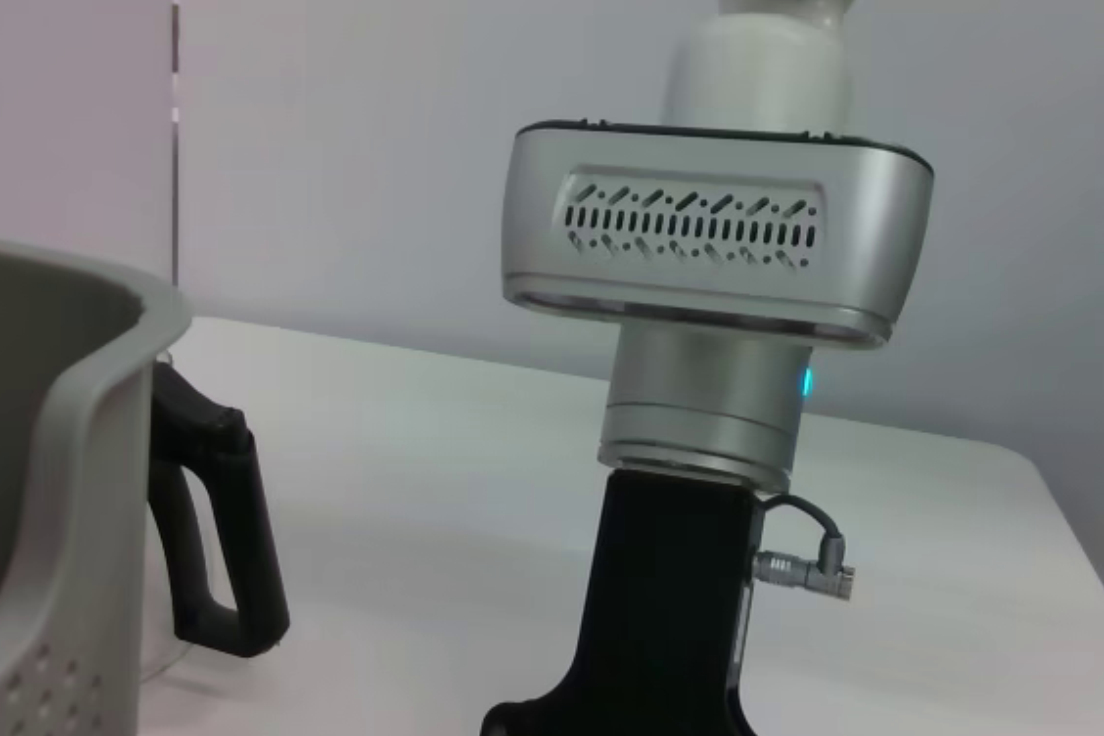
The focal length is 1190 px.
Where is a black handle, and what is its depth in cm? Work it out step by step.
Pixel: (204, 437)
Edge pixels: (183, 379), (238, 653)
Size in pixels = √((238 - 183)² + (653 - 379)²) = 279 px
True size ≈ 10.2 cm
Distance from the camera = focal length · true size / size in pixels = 1190 · 10.2 / 279 = 43.5 cm
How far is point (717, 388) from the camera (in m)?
0.304
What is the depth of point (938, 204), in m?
0.762
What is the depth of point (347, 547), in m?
0.561
